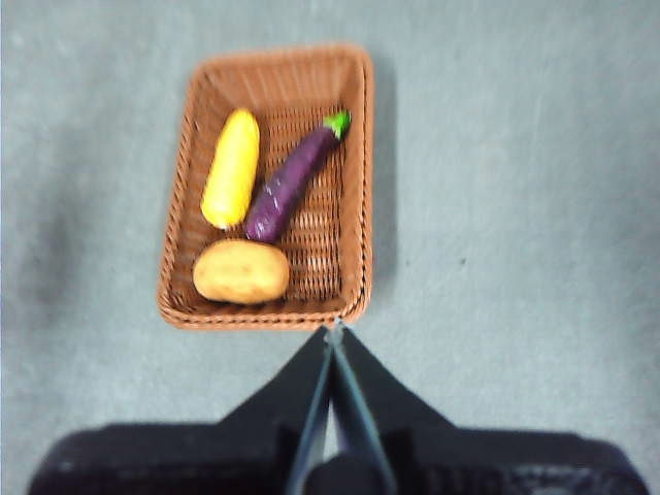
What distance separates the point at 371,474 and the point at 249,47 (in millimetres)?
572

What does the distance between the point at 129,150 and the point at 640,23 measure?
1.910ft

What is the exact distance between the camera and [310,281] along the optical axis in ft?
1.48

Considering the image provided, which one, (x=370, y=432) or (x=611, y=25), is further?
(x=611, y=25)

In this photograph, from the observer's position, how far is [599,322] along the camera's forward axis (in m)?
0.41

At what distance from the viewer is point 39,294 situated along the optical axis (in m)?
0.50

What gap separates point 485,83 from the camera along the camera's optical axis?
1.647 feet

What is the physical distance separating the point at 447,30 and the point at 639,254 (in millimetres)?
313

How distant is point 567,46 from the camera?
19.72 inches

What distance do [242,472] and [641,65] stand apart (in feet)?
1.90

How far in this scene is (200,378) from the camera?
0.45m

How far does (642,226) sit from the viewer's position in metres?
0.43

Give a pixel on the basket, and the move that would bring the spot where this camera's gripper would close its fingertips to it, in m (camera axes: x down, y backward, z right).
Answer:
(347,187), offset (-0.084, -0.325, 0.009)

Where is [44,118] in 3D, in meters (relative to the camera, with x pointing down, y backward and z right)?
(-0.157, -0.571, -0.359)

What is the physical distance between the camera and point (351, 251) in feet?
1.38

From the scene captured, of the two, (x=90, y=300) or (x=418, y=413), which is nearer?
(x=418, y=413)

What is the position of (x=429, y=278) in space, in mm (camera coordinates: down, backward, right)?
(32, -447, 88)

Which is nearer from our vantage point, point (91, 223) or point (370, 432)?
point (370, 432)
